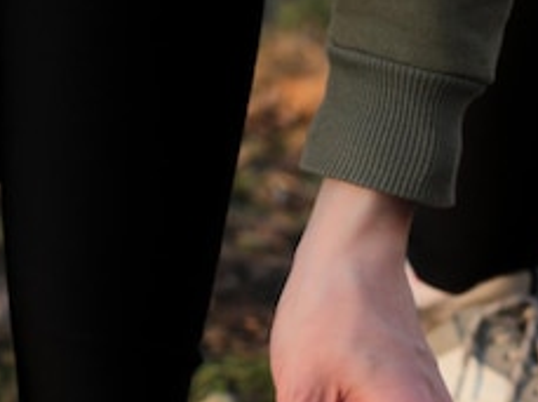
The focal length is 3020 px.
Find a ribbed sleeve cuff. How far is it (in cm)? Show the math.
Pixel: (391, 128)
Opposite edges: (323, 104), (459, 151)
Size in the image = √((459 − 323)² + (151 − 104)²) = 144 px
Physical size ≈ 5.5 cm
Distance from the camera = focal length × physical size / size in the image = 3020 × 5.5 / 144 = 115.3 cm
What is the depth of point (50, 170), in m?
1.170
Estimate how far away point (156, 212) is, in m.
1.176
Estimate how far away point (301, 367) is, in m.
1.124
